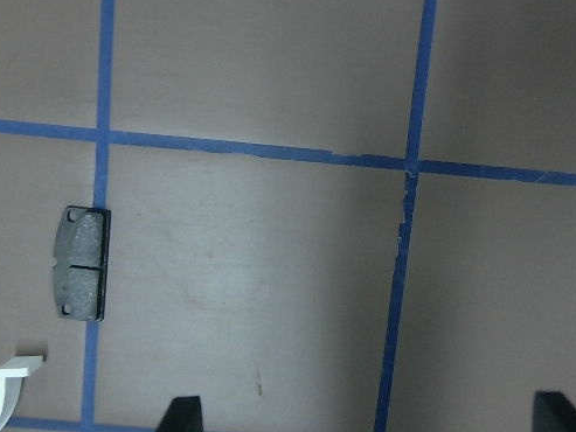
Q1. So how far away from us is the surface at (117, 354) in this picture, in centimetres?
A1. About 45.3 cm.

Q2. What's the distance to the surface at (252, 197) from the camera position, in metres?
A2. About 0.430 m.

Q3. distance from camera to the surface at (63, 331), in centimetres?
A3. About 45.1 cm.

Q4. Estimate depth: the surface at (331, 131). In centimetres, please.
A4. About 42.0 cm.

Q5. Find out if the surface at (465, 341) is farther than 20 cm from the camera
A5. Yes.

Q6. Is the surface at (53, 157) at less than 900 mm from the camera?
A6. Yes.

